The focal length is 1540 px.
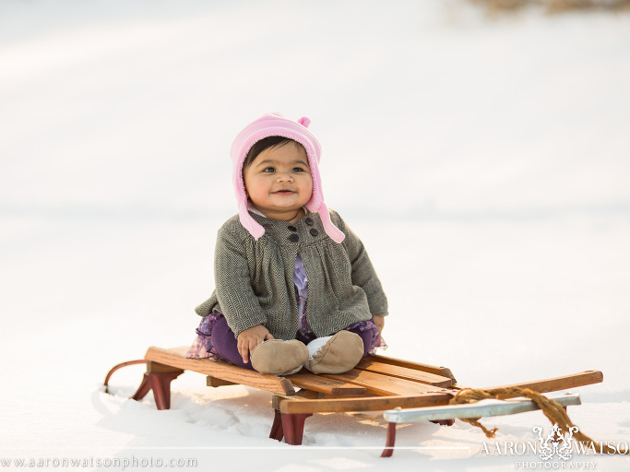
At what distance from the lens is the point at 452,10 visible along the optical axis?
2016 cm

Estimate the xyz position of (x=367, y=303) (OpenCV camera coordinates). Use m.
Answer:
(0.19, 0.24, 5.49)

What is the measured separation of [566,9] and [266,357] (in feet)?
51.8

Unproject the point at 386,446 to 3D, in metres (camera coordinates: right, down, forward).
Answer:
(0.19, 0.57, 4.15)

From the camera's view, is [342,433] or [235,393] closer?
[342,433]

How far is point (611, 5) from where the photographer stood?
767 inches

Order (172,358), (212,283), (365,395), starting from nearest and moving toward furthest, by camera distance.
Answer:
(365,395) < (172,358) < (212,283)

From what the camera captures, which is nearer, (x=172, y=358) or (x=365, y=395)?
(x=365, y=395)

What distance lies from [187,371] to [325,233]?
197 cm

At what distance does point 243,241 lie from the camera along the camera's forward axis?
520 centimetres

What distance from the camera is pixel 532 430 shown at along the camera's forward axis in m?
4.92

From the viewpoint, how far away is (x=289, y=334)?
5.18 m

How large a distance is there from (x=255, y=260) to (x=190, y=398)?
87cm

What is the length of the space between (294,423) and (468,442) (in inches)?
21.5

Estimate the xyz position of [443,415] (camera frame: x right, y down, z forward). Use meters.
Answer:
(0.33, 0.46, 3.96)

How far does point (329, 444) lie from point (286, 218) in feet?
3.63

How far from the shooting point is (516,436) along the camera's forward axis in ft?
15.8

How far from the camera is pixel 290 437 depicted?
4.44 meters

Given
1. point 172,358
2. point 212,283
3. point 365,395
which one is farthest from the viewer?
point 212,283

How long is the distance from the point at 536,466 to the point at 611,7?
16201mm

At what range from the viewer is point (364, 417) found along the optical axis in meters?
5.06

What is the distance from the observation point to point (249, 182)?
5189 millimetres

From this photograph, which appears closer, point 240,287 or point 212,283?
point 240,287
